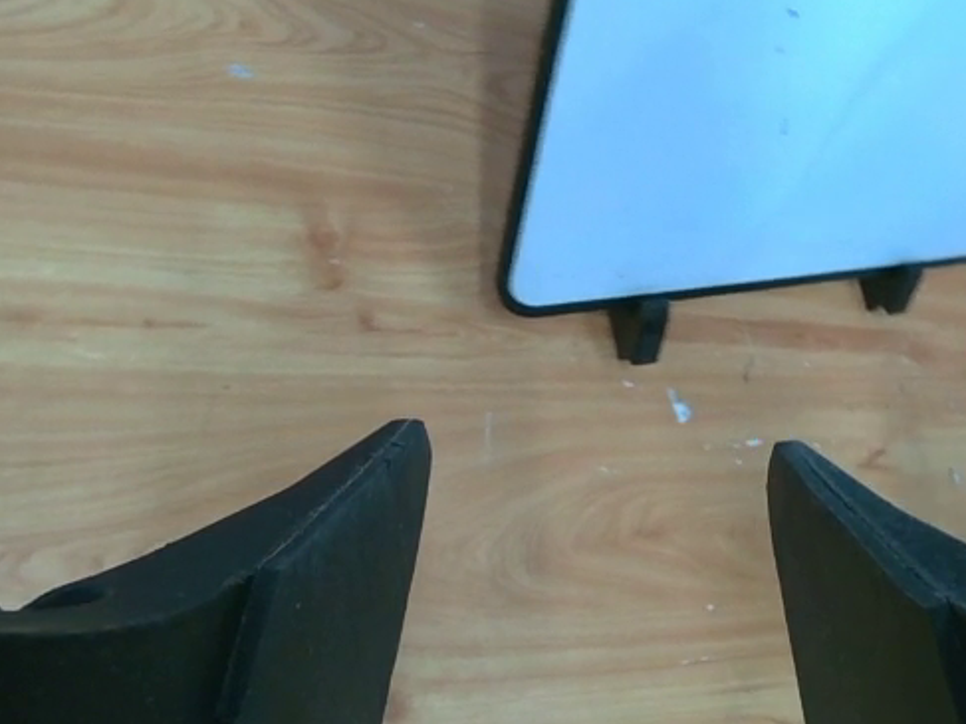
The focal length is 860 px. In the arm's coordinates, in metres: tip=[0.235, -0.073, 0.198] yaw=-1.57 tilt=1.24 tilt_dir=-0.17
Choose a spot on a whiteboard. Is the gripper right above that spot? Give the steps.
Whiteboard: at (847, 18)
Where the gripper would land: (367, 533)
Gap right in the picture ≈ 0.126 m
Gap up in the picture ≈ 0.178 m
Picture right, in the arm's axes = (cos(yaw), sin(yaw)) = (cos(-1.57), sin(-1.57)) = (0.001, -1.000)
Picture up, in the arm's axes = (-sin(yaw), cos(yaw)) = (1.000, 0.001)
Move = gap right · picture right + gap up · picture up = 0.126 · (0.001, -1.000) + 0.178 · (1.000, 0.001) = (0.178, -0.126) m
New position = tip + move = (0.235, -0.073) + (0.178, -0.126) = (0.413, -0.199) m
Length of the move = √(0.178² + (-0.126)²) = 0.218 m
Lined up (within 0.02 m)? 0.218 ≥ 0.02, so no
